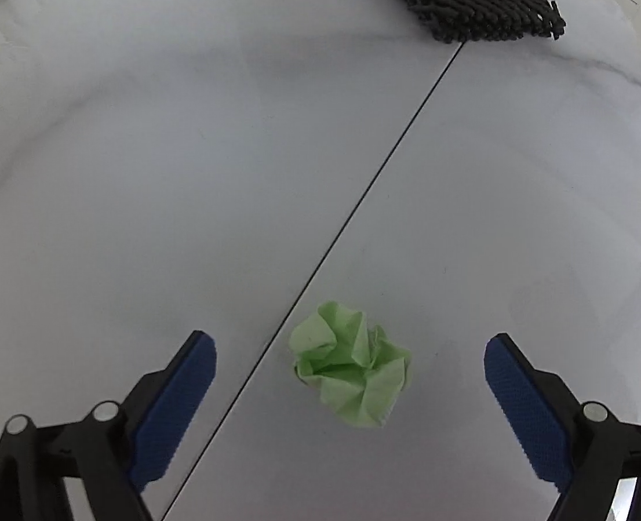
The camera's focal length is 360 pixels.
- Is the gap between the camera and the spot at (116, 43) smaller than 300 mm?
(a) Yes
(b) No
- (a) Yes
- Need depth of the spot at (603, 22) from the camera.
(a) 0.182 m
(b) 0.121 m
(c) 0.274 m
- (a) 0.182 m
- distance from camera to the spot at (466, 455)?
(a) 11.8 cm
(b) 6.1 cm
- (a) 11.8 cm
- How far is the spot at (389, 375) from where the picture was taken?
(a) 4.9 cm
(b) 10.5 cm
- (b) 10.5 cm
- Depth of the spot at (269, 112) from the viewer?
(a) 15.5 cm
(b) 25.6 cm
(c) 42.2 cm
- (a) 15.5 cm
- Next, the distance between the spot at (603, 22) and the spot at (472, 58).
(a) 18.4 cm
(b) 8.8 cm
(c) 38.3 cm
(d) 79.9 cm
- (a) 18.4 cm
